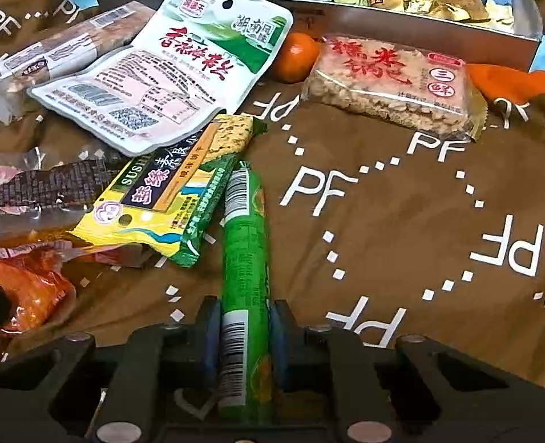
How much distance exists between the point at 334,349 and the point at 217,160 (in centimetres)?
12.4

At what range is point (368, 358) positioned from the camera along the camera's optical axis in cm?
8.6

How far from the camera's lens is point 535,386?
0.211ft

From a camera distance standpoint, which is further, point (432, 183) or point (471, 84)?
point (471, 84)

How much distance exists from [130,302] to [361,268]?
0.325 feet

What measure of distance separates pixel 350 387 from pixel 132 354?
4.4 cm

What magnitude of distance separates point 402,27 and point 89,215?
8.84 inches

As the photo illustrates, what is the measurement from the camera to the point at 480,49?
0.813 ft

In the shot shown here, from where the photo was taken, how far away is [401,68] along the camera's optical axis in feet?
0.79

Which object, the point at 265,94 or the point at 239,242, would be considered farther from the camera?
the point at 265,94

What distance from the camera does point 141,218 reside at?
17.0 centimetres

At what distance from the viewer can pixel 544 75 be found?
0.803 feet

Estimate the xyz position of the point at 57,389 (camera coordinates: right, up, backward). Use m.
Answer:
(-0.038, -0.030, -0.065)

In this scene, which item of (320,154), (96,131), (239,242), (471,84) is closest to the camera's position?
(239,242)

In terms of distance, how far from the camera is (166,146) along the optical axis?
20.1 cm

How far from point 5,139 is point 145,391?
21.7cm

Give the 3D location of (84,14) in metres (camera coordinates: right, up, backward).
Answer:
(-0.158, 0.176, -0.307)

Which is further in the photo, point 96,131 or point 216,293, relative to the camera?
point 96,131

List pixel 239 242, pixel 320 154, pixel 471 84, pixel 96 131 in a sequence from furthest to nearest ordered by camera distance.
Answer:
pixel 471 84 > pixel 320 154 > pixel 96 131 > pixel 239 242

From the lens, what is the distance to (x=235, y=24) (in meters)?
0.25

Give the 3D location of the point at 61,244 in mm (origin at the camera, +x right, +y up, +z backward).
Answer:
(-87, -10, -161)

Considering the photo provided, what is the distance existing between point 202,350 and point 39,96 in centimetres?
18.2

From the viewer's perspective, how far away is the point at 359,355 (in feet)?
0.28
